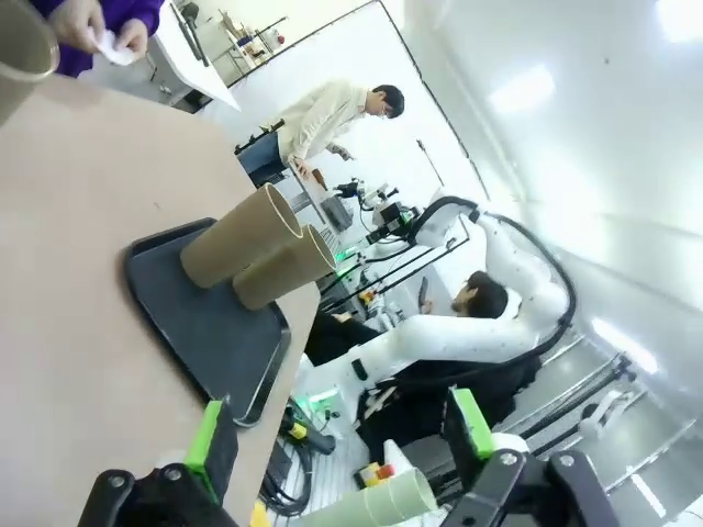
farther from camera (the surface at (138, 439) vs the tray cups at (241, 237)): the tray cups at (241, 237)
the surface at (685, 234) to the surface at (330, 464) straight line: 2417 mm
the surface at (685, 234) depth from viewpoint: 1814 mm
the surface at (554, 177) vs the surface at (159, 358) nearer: the surface at (159, 358)
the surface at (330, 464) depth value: 914 mm
